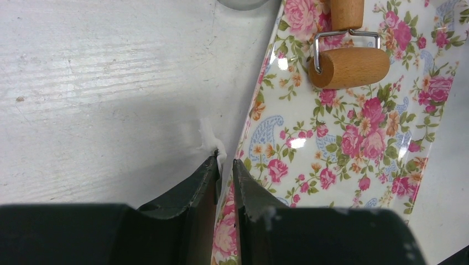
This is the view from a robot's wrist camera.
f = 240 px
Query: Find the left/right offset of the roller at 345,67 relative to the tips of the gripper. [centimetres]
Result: 8.3 right
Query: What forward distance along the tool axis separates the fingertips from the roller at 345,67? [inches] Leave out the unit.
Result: 2.4
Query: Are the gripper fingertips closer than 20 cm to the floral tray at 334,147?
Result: Yes.
